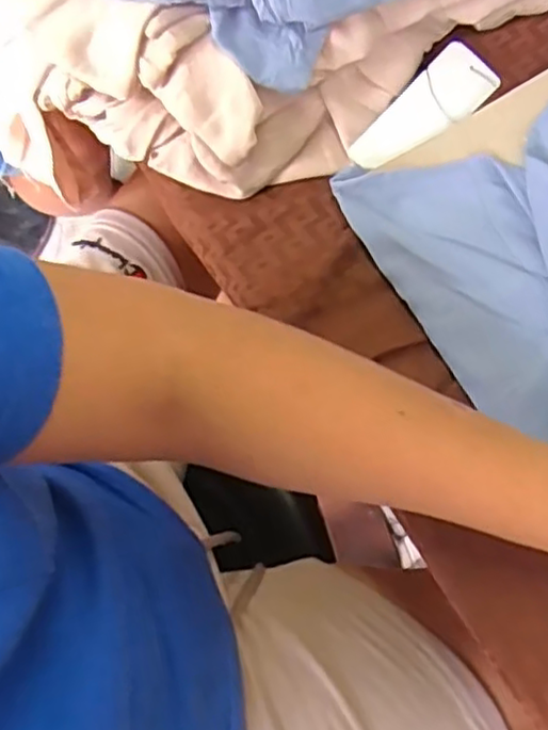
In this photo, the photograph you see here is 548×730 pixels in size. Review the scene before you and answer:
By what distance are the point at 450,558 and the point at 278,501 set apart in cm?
21.1

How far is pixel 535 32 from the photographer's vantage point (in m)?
0.477

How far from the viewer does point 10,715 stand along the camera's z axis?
0.269 m

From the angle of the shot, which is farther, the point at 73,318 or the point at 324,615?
the point at 324,615

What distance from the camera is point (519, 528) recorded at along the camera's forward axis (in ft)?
1.119

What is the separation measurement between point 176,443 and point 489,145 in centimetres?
29.5

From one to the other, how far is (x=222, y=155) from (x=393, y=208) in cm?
11.8

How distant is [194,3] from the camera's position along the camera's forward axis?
0.427 metres

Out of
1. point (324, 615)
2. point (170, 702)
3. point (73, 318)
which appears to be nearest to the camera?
point (73, 318)

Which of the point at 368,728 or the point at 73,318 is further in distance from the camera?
the point at 368,728

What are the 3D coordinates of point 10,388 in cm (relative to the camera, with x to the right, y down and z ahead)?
(-8.7, 0.6, 25.6)

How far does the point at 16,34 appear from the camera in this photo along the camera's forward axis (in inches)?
19.13

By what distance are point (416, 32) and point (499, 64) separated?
0.070 m

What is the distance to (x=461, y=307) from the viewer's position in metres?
0.428

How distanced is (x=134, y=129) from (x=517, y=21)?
286 millimetres

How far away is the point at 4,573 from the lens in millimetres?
297

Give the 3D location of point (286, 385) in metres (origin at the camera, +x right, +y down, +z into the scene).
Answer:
(0.008, 0.007, 0.313)

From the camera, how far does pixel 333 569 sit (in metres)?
0.552

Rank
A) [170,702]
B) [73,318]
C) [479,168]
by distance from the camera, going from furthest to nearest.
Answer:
1. [479,168]
2. [170,702]
3. [73,318]

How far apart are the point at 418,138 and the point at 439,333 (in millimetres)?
141

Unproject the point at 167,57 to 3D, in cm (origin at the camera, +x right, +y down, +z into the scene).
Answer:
(-6.5, -19.8, 44.3)

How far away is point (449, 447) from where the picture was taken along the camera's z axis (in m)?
0.329
